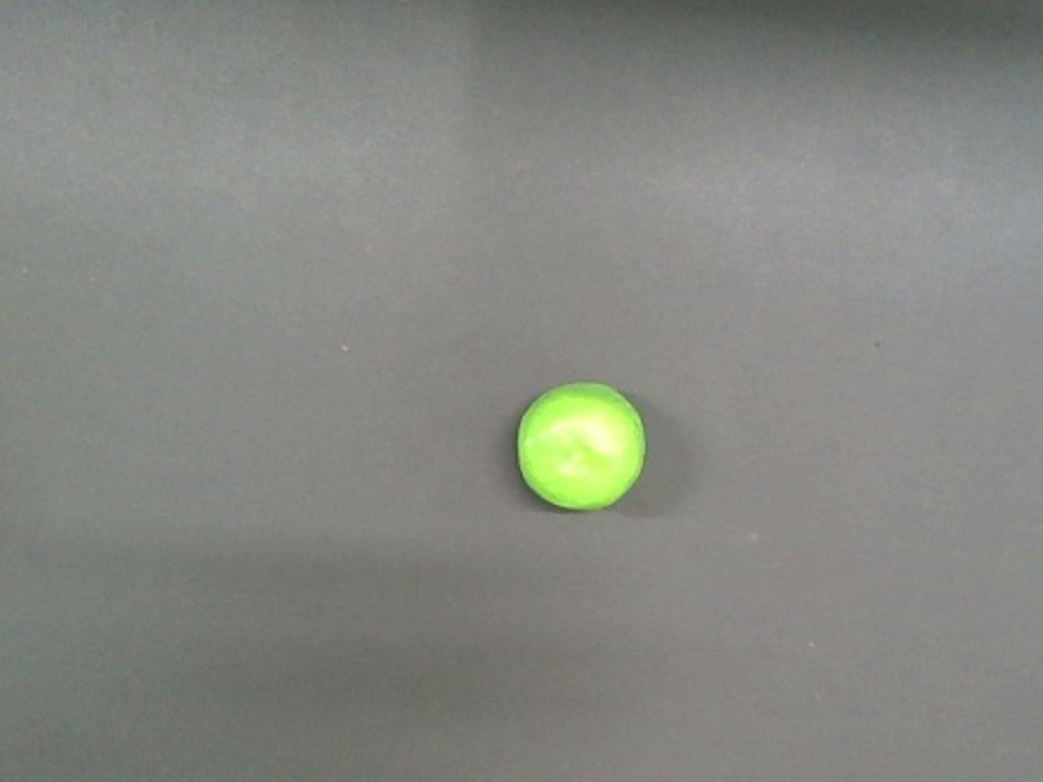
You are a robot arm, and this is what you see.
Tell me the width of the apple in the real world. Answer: roughly 78 mm
